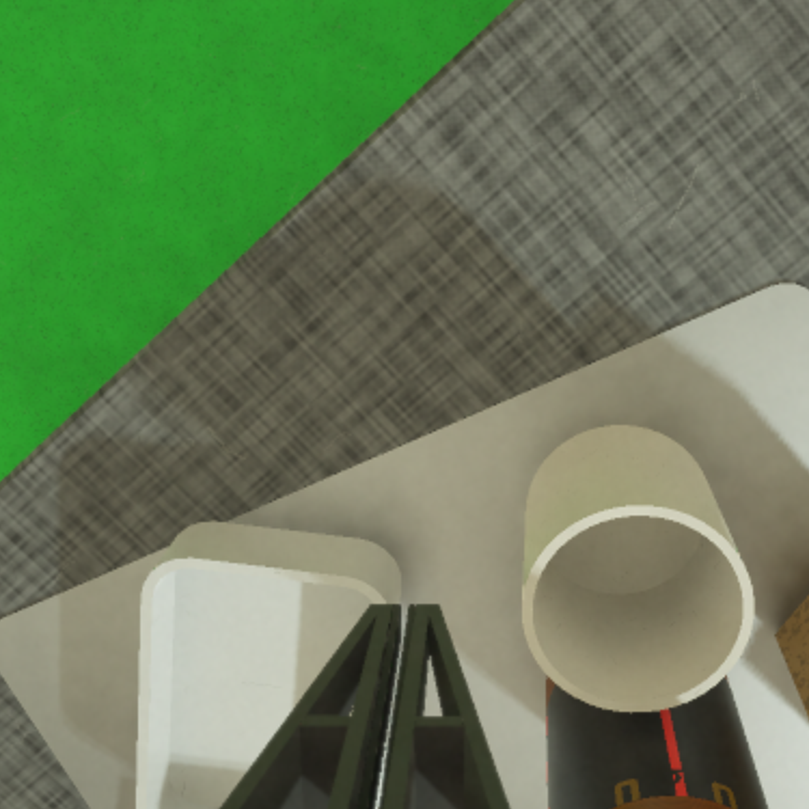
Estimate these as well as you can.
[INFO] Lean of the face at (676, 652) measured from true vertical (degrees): 1 deg
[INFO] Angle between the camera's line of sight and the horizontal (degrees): 70 deg
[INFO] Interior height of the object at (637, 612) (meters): 0.05 metres
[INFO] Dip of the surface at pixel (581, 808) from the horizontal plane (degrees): 90 deg
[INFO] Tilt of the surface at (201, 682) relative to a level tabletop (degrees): 0 deg
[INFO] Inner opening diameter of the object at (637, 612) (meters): 0.05 metres
